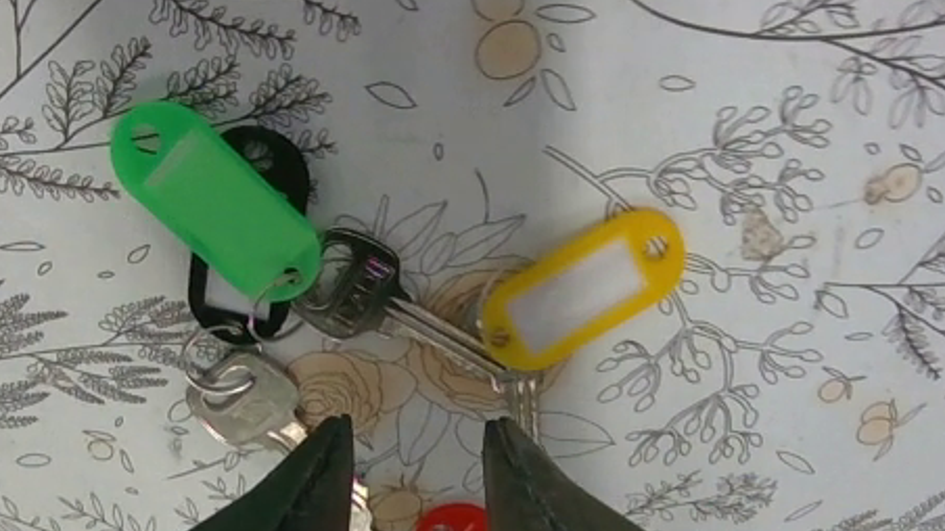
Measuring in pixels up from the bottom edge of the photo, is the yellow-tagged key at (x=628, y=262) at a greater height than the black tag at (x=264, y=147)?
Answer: no
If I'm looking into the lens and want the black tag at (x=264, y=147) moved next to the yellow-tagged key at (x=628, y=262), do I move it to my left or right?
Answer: left
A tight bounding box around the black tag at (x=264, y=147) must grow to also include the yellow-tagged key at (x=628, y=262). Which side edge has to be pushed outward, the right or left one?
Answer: right
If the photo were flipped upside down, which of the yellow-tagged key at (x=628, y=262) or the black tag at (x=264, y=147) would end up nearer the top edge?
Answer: the yellow-tagged key
